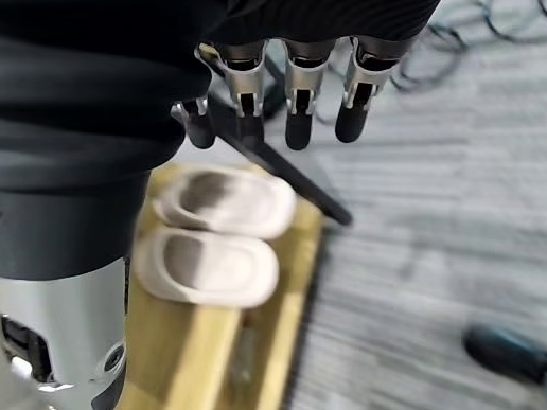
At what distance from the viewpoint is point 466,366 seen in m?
0.559

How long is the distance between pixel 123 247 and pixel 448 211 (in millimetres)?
672

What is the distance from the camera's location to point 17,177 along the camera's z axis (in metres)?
0.052

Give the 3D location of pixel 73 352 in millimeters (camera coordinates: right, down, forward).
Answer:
(-45, 33, 77)

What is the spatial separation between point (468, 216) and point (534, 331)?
0.206 m

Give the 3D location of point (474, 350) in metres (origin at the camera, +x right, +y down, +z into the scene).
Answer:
(0.334, 0.242, 0.559)

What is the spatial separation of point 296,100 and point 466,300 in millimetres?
578

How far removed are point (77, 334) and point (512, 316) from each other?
0.656 metres

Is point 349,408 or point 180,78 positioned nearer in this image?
point 180,78

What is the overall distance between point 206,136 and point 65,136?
0.124 meters

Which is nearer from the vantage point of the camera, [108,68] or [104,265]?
[108,68]

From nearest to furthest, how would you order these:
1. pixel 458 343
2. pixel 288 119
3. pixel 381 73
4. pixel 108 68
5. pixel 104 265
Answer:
pixel 108 68 → pixel 104 265 → pixel 381 73 → pixel 288 119 → pixel 458 343

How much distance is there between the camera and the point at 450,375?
0.569 metres

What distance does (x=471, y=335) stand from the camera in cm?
56.6

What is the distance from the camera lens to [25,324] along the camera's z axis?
70 millimetres

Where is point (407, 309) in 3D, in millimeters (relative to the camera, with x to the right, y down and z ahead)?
(250, 196, 626)

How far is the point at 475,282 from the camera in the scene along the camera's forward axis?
1.913 feet

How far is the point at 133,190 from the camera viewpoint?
0.218 feet

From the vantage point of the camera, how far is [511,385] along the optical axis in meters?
0.523

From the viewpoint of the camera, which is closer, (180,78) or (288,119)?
(180,78)

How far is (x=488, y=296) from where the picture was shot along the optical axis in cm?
56.8

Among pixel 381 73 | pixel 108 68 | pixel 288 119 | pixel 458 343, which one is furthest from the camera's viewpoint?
pixel 458 343

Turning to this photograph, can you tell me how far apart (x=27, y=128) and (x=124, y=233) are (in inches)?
1.08
